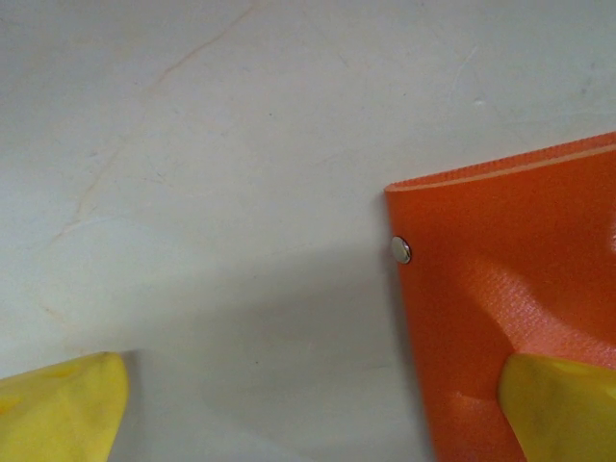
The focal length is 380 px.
### Estimate the camera's range to the orange card holder at pixel (510,279). Tell me briefly.
Roughly 8.6 centimetres.

### distance camera the white table at pixel (241,144)
Answer in a sentence.
I'd say 8.6 centimetres.

### What's the distance from my viewpoint to pixel (538,161)? Answer in a sentence.
I'd estimate 8.6 centimetres.

### what is distance of pixel (541,195) to the camera
Answer in a sentence.
The depth is 8.2 centimetres.

### What's the camera's distance to pixel (243,18)? Answer in a sentence.
It's roughly 8.0 centimetres from the lens.

